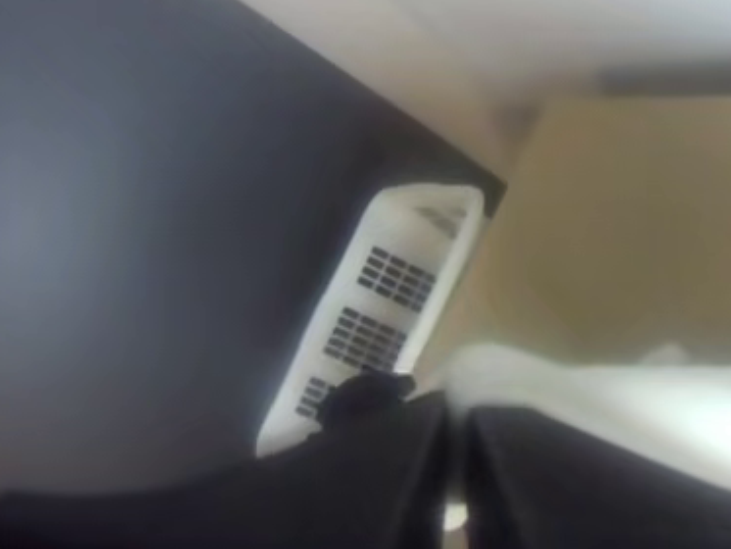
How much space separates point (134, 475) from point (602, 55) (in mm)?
1501

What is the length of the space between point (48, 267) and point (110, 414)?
0.40m

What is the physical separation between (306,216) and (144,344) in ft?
1.78

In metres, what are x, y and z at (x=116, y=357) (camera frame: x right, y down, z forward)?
(-0.634, 0.214, 1.620)

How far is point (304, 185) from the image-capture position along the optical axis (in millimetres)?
1770

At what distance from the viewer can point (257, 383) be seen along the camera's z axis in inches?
70.11

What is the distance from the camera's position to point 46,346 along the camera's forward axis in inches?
60.65

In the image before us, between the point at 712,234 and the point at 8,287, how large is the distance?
1.51 meters

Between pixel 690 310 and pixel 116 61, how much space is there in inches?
56.48

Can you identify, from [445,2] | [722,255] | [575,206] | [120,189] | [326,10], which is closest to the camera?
[722,255]

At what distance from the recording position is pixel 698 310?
56.3 cm

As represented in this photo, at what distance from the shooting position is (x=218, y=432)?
1.75 metres

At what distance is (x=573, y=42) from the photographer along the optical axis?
0.94 meters

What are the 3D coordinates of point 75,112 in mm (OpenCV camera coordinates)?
(-717, -377, 1502)

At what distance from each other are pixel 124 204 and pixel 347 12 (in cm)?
71.3

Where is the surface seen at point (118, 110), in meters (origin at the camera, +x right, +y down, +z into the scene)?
(-0.616, -0.388, 1.546)

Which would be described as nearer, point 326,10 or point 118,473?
point 326,10

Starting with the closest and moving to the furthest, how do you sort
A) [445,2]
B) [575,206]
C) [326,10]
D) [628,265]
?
[628,265], [575,206], [445,2], [326,10]

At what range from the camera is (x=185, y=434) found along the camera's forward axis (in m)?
1.72

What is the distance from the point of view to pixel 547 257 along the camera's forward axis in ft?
2.56

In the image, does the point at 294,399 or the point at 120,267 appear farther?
the point at 120,267

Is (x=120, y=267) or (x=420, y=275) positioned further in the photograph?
(x=120, y=267)

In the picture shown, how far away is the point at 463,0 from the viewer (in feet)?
3.34
